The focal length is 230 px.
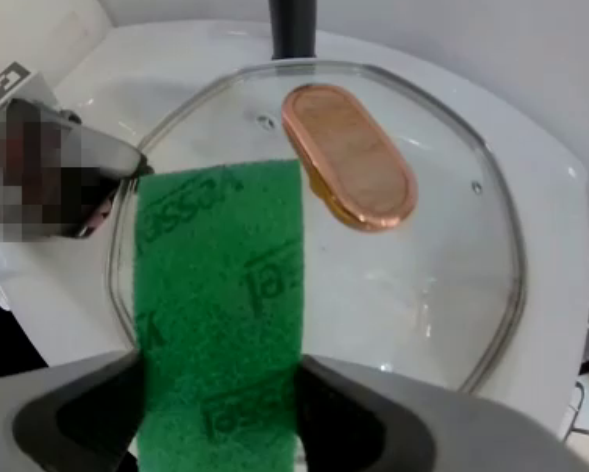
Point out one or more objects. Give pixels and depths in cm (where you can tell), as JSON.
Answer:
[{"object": "lid", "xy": [436, 274], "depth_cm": 26.1}, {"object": "knob", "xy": [350, 157]}]

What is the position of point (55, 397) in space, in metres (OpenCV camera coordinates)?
(-0.064, 0.049, 0.036)

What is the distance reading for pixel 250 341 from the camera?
9.7 centimetres

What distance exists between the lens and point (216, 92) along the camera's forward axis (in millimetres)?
193

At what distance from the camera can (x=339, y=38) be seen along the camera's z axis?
0.22 metres

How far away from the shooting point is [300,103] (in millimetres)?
96

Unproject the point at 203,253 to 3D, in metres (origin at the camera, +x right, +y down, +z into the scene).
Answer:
(-0.038, 0.008, 0.095)

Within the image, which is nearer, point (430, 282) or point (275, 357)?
point (275, 357)

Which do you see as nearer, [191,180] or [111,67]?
[191,180]

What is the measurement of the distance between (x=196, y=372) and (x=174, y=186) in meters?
0.09

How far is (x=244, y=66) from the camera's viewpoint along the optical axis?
20.3 cm

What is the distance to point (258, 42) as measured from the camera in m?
0.22

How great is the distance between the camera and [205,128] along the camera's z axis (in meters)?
0.26

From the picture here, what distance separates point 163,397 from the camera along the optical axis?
84mm

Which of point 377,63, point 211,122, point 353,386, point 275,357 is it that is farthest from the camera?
point 211,122

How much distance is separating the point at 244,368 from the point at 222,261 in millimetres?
49

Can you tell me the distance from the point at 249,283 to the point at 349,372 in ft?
0.18

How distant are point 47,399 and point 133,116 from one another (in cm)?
29.4
